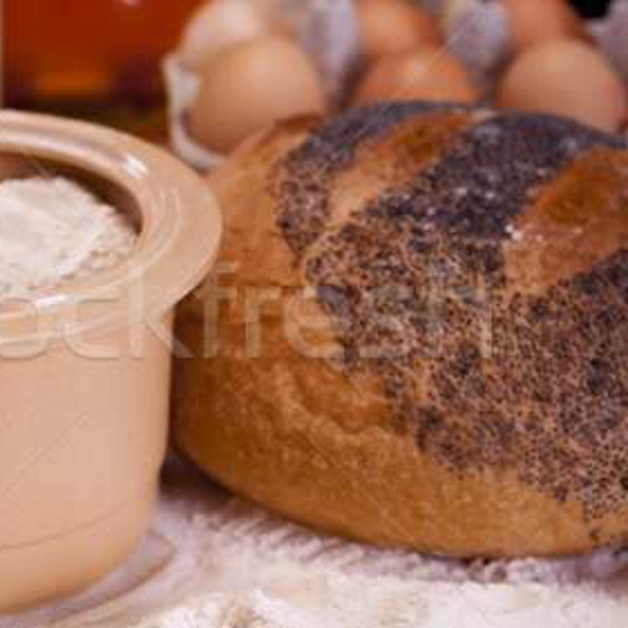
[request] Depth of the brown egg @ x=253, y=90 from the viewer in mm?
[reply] 920 millimeters.
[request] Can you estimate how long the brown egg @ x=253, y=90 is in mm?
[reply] 51 millimeters.
